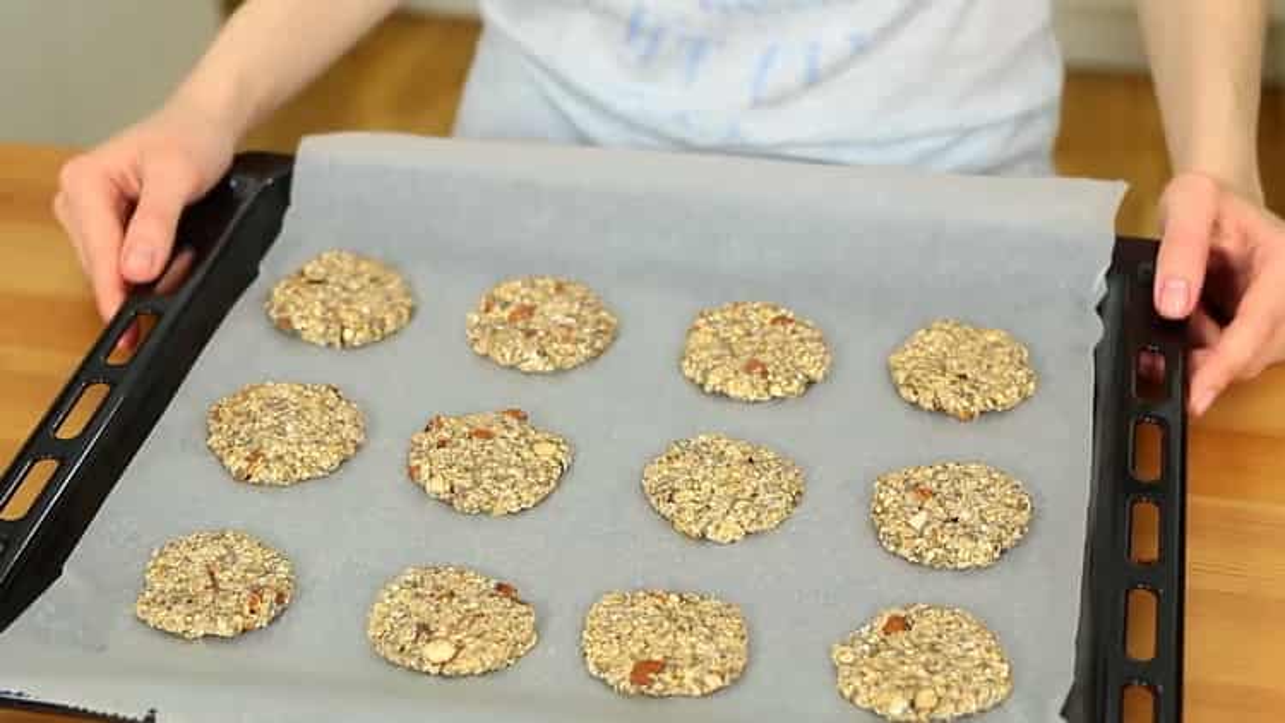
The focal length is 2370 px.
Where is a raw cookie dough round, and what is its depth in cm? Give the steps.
Location: (449, 622)
Endpoints: (369, 617), (535, 627)
Size in pixels = √((535 - 369)² + (627 - 617)²) = 166 px
Real size ≈ 6.5 cm
Distance = focal length · real size / size in pixels = 2370 · 6.5 / 166 = 92.8 cm
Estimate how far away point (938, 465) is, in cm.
99.7
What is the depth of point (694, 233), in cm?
109.3
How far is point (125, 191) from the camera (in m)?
1.096
